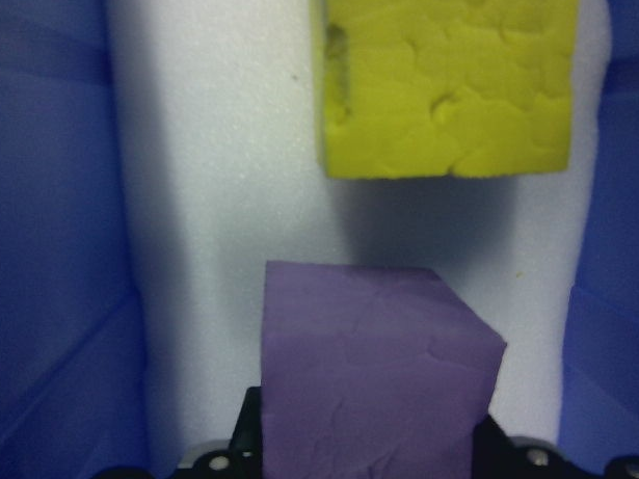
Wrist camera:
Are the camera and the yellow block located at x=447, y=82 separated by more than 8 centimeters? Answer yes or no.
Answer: Yes.
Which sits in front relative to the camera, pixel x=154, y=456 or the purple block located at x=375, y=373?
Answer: purple block located at x=375, y=373
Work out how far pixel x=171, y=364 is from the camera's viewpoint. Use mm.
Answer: 190
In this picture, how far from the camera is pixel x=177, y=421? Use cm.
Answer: 19.6
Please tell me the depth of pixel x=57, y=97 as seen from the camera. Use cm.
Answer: 13.9
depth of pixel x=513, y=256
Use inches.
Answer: 7.3
